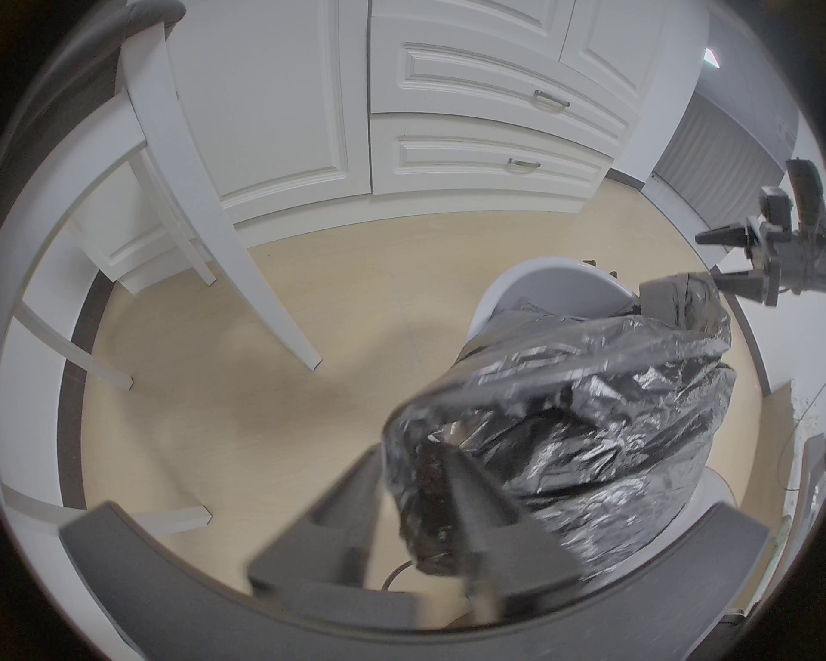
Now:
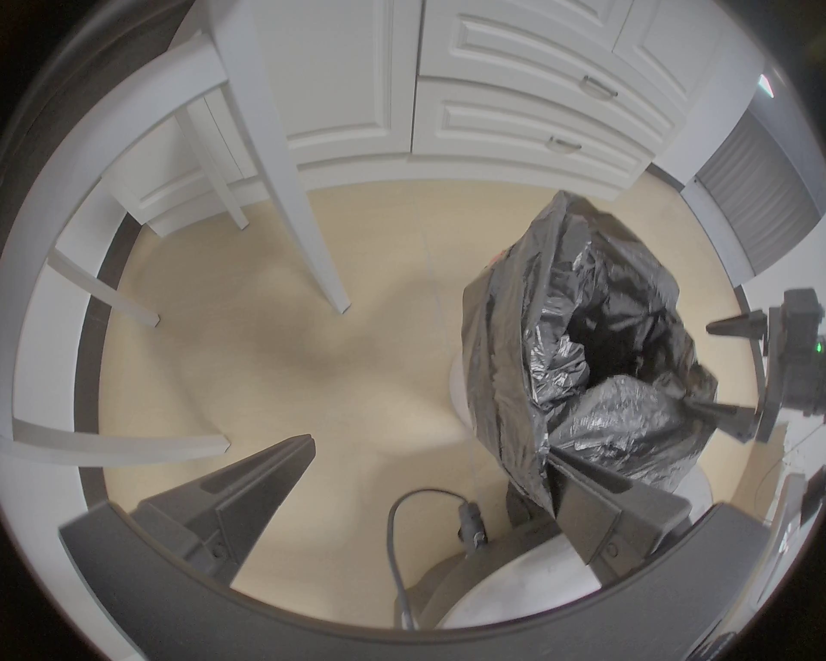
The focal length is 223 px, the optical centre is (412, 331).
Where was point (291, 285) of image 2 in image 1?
[259, 343]
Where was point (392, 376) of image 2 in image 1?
[374, 433]
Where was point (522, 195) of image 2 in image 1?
[488, 222]
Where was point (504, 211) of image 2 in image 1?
[472, 242]
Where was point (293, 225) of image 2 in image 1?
[240, 290]
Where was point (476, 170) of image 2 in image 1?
[439, 203]
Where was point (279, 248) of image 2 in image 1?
[246, 304]
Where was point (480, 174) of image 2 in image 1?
[444, 207]
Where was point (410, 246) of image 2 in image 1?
[379, 290]
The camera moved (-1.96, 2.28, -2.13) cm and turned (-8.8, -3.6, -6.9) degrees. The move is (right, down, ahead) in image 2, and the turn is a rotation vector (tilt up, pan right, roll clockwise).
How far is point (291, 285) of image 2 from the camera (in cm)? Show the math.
Same point in image 1: (259, 343)
Lens distortion: too large to triangulate
Depth ~ 39.8 cm
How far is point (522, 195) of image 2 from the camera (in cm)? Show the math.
Same point in image 1: (488, 222)
Lens distortion: too large to triangulate
Depth ~ 53.2 cm
